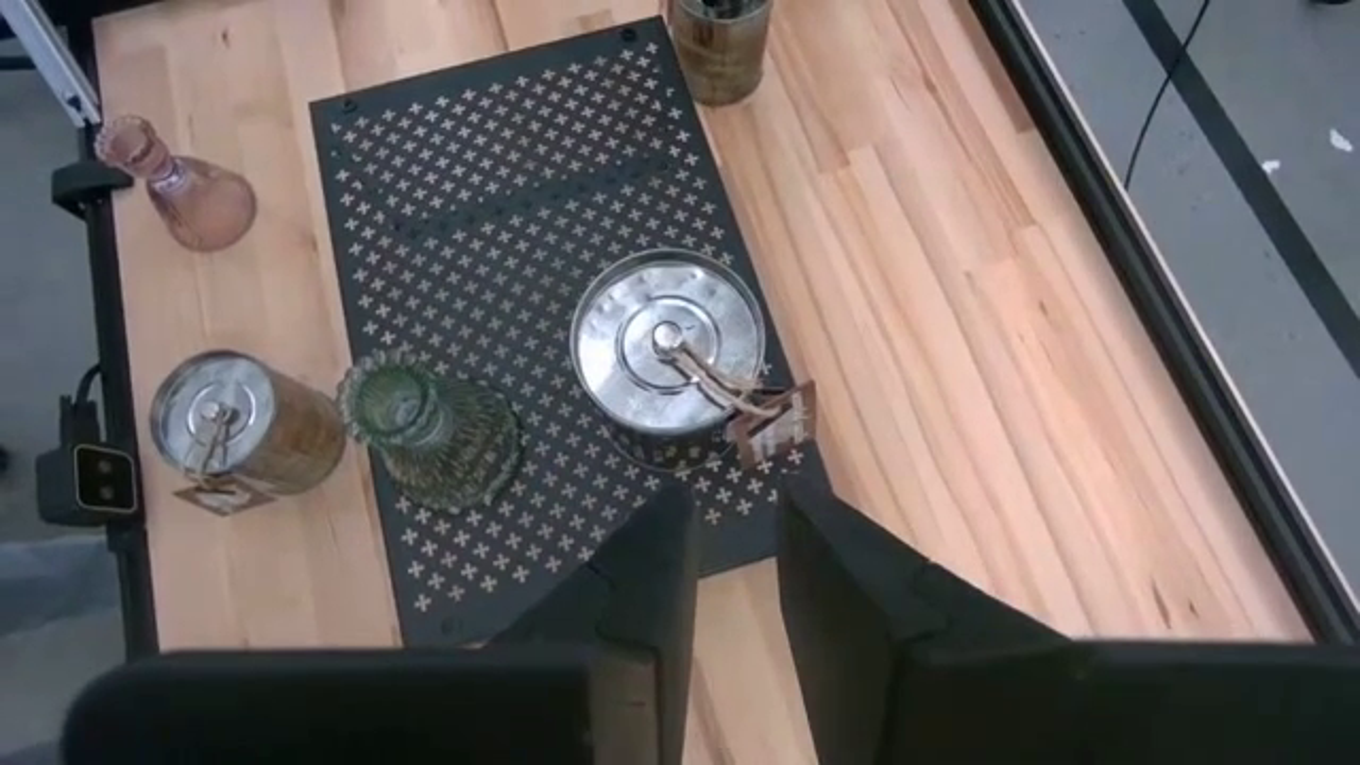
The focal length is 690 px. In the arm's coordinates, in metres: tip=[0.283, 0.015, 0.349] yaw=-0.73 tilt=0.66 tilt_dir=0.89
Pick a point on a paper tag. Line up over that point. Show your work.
Paper tag: pixel (768, 436)
Going straight down, the gripper lands at: (711, 566)
Offset right in the image ≈ 0.022 m
Offset up in the image ≈ 0.048 m
Image right, in the arm's axes = (cos(yaw), sin(yaw)) = (cos(-0.73), sin(-0.73)) = (0.745, -0.667)
Image up, in the arm's axes = (-sin(yaw), cos(yaw)) = (0.667, 0.745)
Move = offset right · image right + offset up · image up = 0.022 · (0.745, -0.667) + 0.048 · (0.667, 0.745) = (0.048, 0.021) m
Target = tip + move = (0.283, 0.015) + (0.048, 0.021) = (0.331, 0.036) m
Length of the move = √(0.048² + 0.021²) = 0.052 m
Lined up before moving (within 0.02 m)? 0.052 ≥ 0.02, so no
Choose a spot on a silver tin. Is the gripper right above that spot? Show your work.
Silver tin: pixel (668, 294)
Going straight down, the gripper lands at: (711, 566)
Offset right in the image ≈ -0.018 m
Offset up in the image ≈ 0.102 m
Image right, in the arm's axes = (cos(yaw), sin(yaw)) = (cos(-0.73), sin(-0.73)) = (0.745, -0.667)
Image up, in the arm's axes = (-sin(yaw), cos(yaw)) = (0.667, 0.745)
Move = offset right · image right + offset up · image up = -0.018 · (0.745, -0.667) + 0.102 · (0.667, 0.745) = (0.055, 0.088) m
Target = tip + move = (0.283, 0.015) + (0.055, 0.088) = (0.338, 0.103) m
Length of the move = √(0.055² + 0.088²) = 0.104 m
Lined up (within 0.02 m)? 0.104 ≥ 0.02, so no
